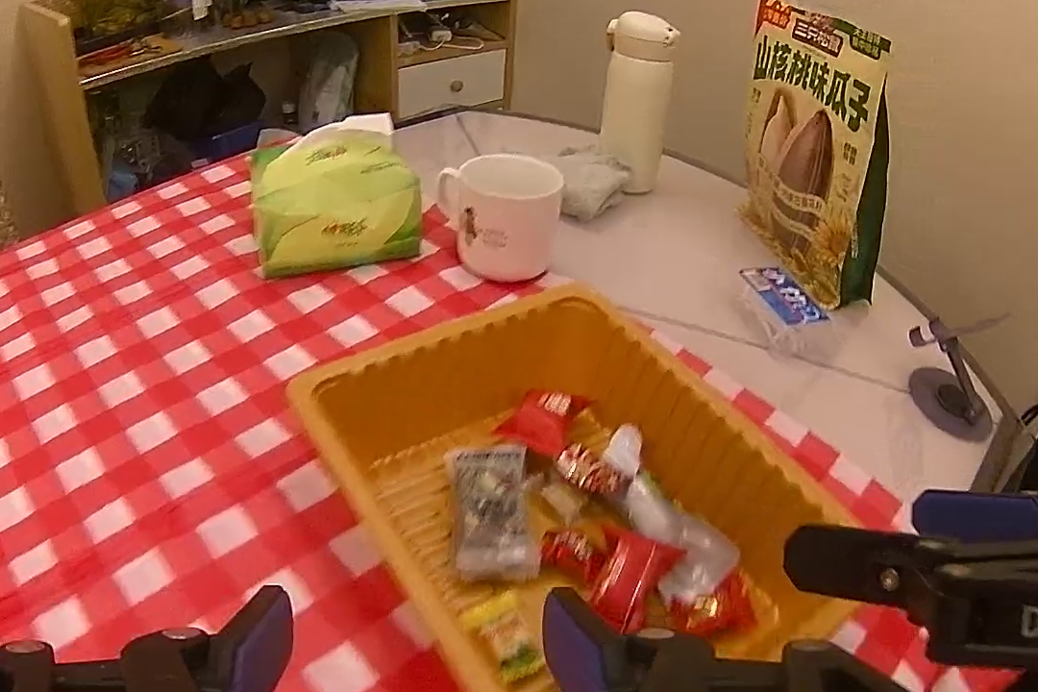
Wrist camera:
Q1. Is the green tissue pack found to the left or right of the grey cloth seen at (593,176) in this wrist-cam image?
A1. Left.

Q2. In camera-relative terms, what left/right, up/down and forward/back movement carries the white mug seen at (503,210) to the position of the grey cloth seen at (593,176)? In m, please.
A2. Right 0.107 m / up 0.081 m / forward 0.132 m.

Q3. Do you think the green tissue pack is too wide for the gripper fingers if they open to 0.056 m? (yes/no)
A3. Yes.

